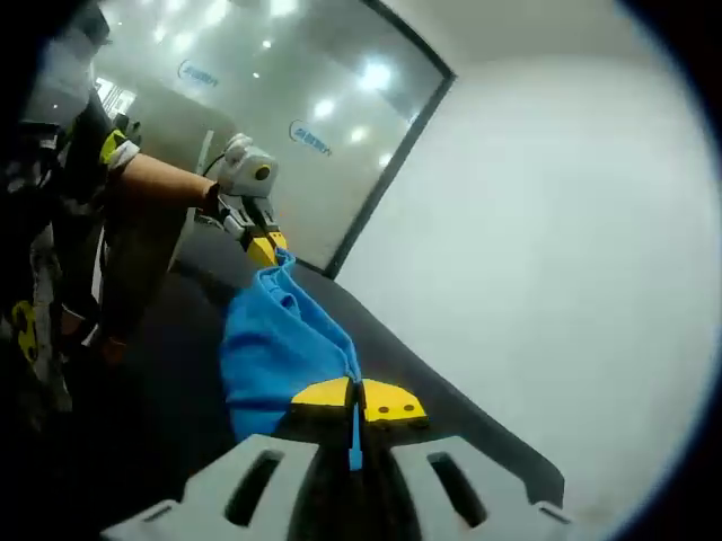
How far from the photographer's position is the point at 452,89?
42.77 inches

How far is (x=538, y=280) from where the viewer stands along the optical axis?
498 millimetres

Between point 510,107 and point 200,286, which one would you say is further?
point 510,107

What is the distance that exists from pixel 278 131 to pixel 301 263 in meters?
0.649

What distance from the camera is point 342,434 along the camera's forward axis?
6.3 cm

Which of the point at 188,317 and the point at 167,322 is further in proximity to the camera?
the point at 188,317

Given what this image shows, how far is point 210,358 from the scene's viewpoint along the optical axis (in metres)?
0.215

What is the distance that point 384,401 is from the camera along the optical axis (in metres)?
0.084

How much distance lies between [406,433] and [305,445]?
32 mm

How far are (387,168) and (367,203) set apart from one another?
0.741 ft

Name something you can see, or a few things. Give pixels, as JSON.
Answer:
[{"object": "glass partition", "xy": [282, 102]}]

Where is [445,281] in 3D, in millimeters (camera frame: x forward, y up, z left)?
(739, -36, -279)

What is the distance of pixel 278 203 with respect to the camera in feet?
3.308

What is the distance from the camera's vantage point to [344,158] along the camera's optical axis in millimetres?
1069

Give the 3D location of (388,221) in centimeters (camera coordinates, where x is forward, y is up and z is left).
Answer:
(107.7, 22.5, -13.6)

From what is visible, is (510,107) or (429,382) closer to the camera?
(429,382)

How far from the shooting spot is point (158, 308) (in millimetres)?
221

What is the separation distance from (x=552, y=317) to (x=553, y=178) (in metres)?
0.439
